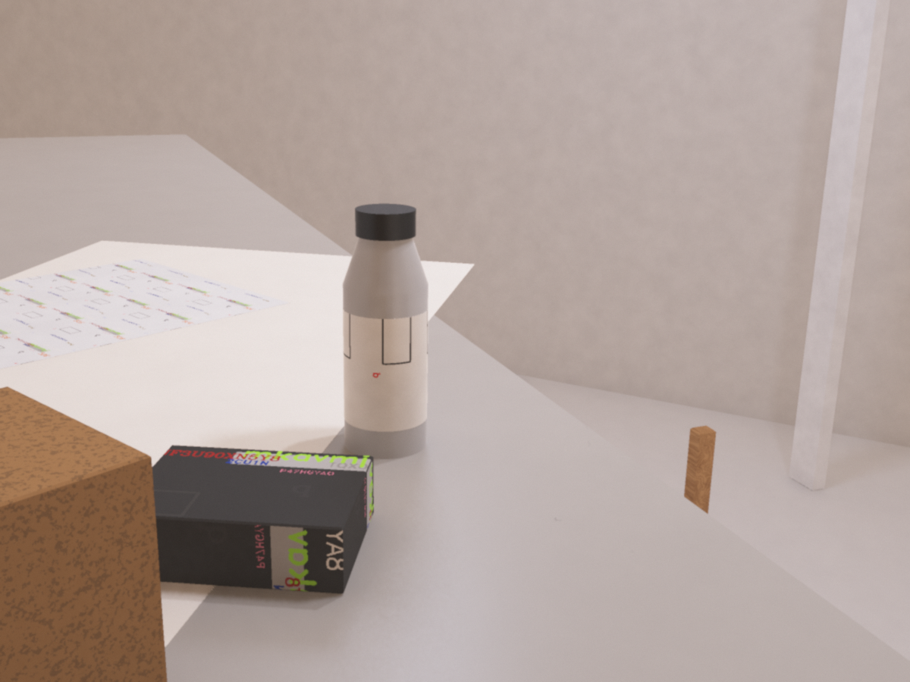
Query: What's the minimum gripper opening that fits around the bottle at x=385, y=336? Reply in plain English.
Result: Edge to edge, the bottle at x=385, y=336 spans 4.2 centimeters.
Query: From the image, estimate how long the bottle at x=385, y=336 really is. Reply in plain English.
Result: The physical length of the bottle at x=385, y=336 comes to roughly 12.8 centimeters.
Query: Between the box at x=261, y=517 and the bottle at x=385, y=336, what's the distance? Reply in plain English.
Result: Between the box at x=261, y=517 and the bottle at x=385, y=336, the distance is 13.5 centimeters.
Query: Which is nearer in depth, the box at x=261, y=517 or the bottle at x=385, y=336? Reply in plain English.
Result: Measured from the camera, the closer of the box at x=261, y=517 and the bottle at x=385, y=336 is the box.
